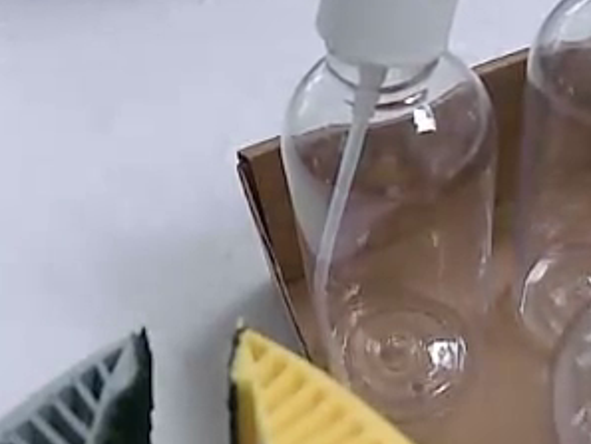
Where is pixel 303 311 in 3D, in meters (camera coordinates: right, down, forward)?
(0.002, 0.025, 0.249)

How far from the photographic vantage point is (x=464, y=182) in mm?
171

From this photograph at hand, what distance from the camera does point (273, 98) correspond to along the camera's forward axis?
309 millimetres

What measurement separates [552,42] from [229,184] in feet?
0.429

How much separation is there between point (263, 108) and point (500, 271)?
0.100m

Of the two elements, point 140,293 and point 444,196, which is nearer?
point 444,196

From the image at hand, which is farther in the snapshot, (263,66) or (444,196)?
(263,66)

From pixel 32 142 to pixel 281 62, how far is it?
0.306ft

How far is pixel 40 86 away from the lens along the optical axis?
0.331m

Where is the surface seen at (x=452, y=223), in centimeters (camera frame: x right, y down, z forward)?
(3.0, 0.0, 17.7)

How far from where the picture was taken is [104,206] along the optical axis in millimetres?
288

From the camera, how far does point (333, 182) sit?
6.69 inches

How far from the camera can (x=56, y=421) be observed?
106mm

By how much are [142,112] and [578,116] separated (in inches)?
6.94

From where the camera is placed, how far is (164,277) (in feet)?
0.870

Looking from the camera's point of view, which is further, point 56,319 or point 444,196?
point 56,319

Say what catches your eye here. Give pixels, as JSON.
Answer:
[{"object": "clear plastic bottles", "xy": [393, 222]}]

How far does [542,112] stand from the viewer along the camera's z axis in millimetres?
184
